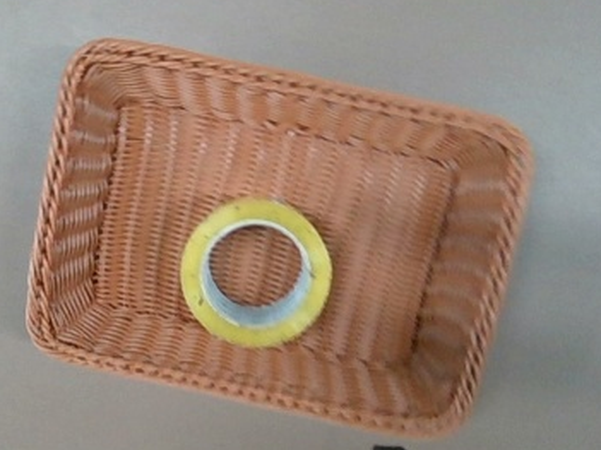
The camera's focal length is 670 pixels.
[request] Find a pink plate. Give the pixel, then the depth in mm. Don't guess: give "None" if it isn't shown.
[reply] None
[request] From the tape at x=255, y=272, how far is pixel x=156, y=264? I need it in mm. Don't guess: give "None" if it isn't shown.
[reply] 82
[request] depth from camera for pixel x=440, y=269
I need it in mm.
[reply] 548
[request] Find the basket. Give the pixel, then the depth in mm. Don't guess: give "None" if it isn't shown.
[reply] x=67, y=207, 490 mm
